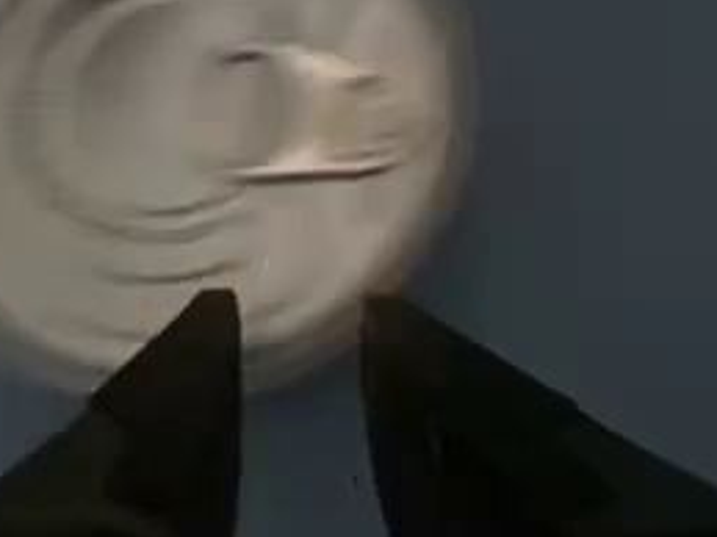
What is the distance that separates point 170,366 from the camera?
0.269 ft

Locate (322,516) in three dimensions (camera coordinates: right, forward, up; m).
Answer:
(-0.006, 0.145, -0.039)

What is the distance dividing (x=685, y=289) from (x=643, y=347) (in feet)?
0.038

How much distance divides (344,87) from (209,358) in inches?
2.30

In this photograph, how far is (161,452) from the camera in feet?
0.218

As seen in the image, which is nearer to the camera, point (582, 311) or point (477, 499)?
point (477, 499)

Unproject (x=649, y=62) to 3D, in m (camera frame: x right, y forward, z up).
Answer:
(0.049, 0.158, 0.035)

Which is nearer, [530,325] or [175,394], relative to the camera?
[175,394]

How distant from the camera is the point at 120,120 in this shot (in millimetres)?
130

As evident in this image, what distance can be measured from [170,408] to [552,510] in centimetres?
3.0

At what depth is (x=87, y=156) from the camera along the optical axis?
129mm

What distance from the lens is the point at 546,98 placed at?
0.514 feet

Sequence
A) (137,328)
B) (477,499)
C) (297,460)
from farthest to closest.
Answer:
(297,460) > (137,328) > (477,499)

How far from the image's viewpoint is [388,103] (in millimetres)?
130

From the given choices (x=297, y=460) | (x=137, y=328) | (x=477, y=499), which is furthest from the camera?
(x=297, y=460)

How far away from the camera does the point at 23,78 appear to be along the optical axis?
0.130 meters

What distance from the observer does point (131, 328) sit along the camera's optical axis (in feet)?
0.414

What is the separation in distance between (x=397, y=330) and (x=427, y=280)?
56 millimetres

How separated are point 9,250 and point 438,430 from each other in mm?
76

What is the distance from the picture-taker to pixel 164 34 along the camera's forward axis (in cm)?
13.1

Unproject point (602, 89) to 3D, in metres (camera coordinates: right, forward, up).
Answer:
(0.041, 0.157, 0.031)

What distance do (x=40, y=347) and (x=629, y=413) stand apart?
0.090 metres

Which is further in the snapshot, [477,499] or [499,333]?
[499,333]
